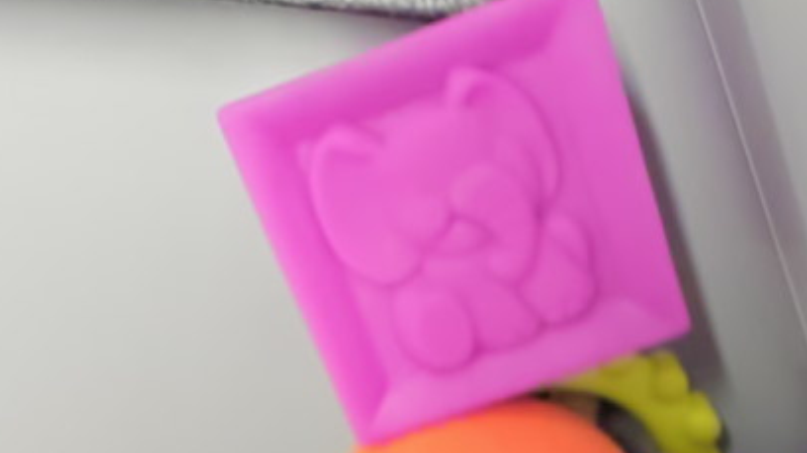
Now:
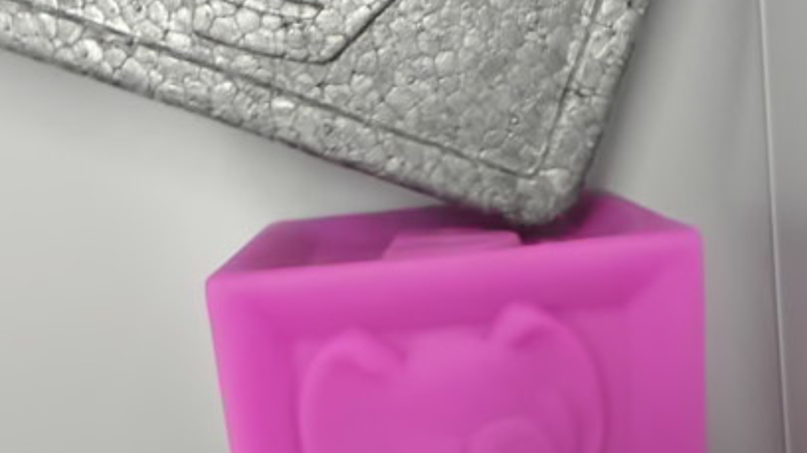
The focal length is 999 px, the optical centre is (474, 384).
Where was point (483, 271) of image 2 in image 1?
[423, 48]
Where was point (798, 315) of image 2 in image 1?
[731, 45]
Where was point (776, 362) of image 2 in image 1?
[732, 99]
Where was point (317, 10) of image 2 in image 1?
out of view
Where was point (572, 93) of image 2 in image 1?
out of view
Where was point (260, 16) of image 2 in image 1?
out of view
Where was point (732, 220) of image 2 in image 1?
out of view
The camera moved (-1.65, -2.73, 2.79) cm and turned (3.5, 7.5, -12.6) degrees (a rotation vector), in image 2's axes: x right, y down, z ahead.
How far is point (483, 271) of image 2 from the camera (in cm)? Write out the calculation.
Match in image 1: (423, 48)
Lens distortion: small
With the camera's turn undone = (423, 48) rotated by (-3.5, -7.5, 12.6) degrees = (361, 94)
Parallax in y = 94 − 271 = -177 px
Pixels from centre = 94 − 384 = -290 px
Depth = (focal length × move down − pixels from centre × move ahead) ÷ parallax = (999 × (-2.73) − (-290) × 2.79) ÷ (-177) = (-2727.27 − (-809.1)) ÷ (-177) = -1918.17 ÷ (-177) = 10.8 cm
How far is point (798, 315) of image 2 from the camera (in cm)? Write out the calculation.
Match in image 1: (731, 45)
Lens distortion: small
With the camera's turn undone = (731, 45) rotated by (-3.5, -7.5, 12.6) degrees = (651, 167)
Parallax in y = 167 − 315 = -148 px
Pixels from centre = 167 − 384 = -217 px
Depth = (focal length × move down − pixels from centre × move ahead) ÷ parallax = (999 × (-2.73) − (-217) × 2.79) ÷ (-148) = (-2727.27 − (-605.43)) ÷ (-148) = -2121.84 ÷ (-148) = 14.3 cm
